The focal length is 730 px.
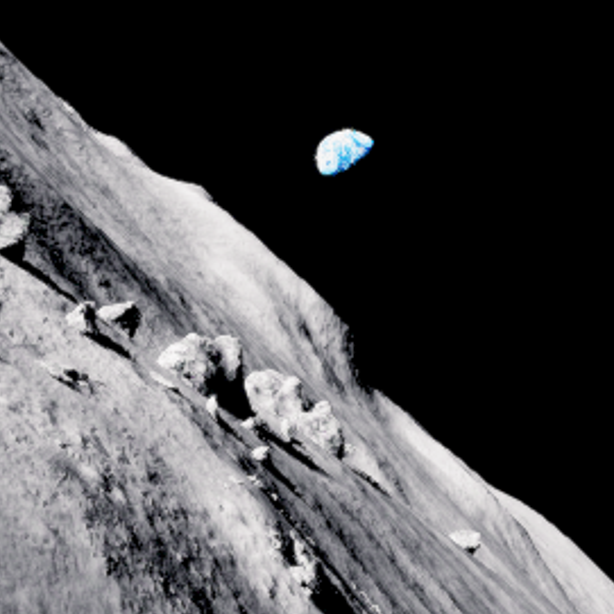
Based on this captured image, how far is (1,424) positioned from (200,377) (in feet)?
166

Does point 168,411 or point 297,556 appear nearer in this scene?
point 297,556

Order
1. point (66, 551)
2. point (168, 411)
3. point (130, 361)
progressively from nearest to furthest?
point (66, 551) < point (168, 411) < point (130, 361)

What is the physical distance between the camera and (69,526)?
19979 millimetres

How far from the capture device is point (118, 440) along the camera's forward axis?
110ft

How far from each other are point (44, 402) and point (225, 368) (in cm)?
4814

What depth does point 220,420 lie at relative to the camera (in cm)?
6266

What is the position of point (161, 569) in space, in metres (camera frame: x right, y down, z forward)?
(-4.49, 7.62, 23.25)

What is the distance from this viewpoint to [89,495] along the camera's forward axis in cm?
2367

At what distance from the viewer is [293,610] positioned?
3182 centimetres

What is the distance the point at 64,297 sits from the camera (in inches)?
2469

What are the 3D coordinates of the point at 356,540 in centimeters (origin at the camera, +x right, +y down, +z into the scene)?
(409, 2055, 7223)

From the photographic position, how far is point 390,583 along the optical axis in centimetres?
6907

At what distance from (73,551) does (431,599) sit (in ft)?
224

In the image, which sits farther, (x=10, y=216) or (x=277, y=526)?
(x=10, y=216)

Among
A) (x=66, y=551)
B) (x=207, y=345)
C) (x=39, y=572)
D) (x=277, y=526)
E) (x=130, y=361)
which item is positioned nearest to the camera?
(x=39, y=572)

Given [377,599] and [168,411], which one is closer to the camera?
[168,411]

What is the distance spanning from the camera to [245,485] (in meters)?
41.1

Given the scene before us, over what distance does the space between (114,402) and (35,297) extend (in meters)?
17.6

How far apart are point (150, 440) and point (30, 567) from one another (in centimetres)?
2165

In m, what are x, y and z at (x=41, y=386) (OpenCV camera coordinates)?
(-12.39, 3.46, 33.83)

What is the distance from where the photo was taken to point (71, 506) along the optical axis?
2140cm

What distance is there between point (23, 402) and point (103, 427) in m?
5.63
